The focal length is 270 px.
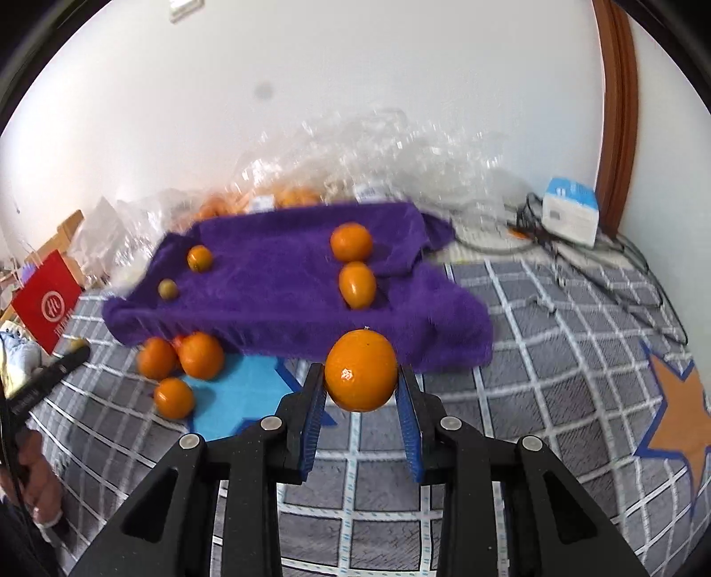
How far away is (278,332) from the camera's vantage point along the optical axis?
7.49 inches

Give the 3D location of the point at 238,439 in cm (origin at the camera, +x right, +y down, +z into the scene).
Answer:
(-3.6, 4.0, 6.7)

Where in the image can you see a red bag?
(46,306)

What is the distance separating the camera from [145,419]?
16.1 centimetres

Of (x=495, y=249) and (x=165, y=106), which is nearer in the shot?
(x=495, y=249)

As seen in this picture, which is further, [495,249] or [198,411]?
[495,249]

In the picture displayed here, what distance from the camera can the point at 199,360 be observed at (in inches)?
7.15

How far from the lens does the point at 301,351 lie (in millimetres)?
197

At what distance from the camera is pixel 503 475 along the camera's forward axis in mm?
62

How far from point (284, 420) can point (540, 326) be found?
0.20 metres

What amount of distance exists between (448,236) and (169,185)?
2.021 feet

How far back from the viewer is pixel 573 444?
0.12 metres

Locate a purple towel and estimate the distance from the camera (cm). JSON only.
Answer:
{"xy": [275, 289], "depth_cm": 26.5}

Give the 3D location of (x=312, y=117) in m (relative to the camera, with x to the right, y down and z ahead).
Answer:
(-0.083, -0.315, 0.384)

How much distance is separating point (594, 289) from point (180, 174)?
75.7cm

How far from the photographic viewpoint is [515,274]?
242mm

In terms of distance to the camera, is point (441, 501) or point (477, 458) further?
point (441, 501)

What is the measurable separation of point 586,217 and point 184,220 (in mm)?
605

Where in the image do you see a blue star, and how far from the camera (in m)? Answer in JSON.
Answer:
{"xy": [240, 395], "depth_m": 0.184}

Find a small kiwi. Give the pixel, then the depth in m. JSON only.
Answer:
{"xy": [168, 289], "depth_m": 0.261}

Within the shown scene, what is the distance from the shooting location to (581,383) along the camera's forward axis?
140 mm
